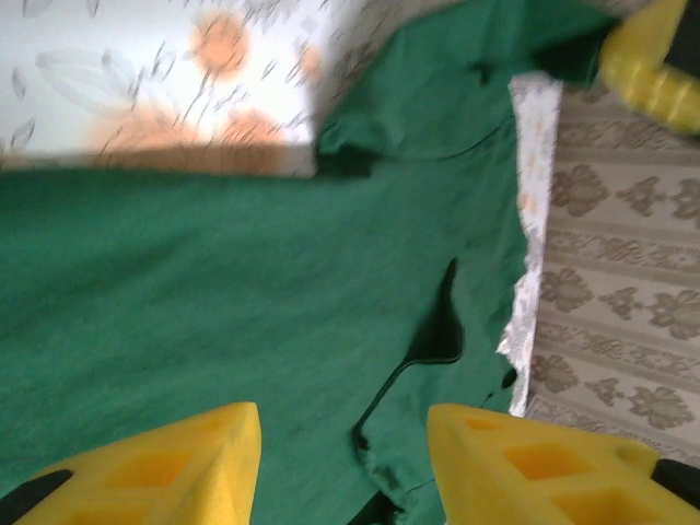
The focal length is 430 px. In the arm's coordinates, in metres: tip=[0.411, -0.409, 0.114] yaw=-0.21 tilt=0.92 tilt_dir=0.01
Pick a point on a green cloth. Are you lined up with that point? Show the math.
Green cloth: at (329, 300)
Where the gripper would land if lowered vertically: (156, 322)
Gap right in the image ≈ 0.090 m
Gap up in the image ≈ -0.020 m, after correcting for the viewing angle (in raw pixels, the point is above the landing spot)
Image right, in the arm's axes = (cos(yaw), sin(yaw)) = (cos(-0.21), sin(-0.21)) = (0.978, -0.208)
Image up, in the arm's axes = (-sin(yaw), cos(yaw)) = (0.208, 0.978)
Move = gap right × image right + gap up × image up = 0.090 × (0.978, -0.208) + (-0.020) × (0.208, 0.978) = (0.084, -0.038) m
New position = tip + move = (0.411, -0.409) + (0.084, -0.038) = (0.495, -0.447) m
Length of the move = √(0.084² + (-0.038)²) = 0.092 m
Lined up (within 0.02 m)? 0.092 ≥ 0.02, so no
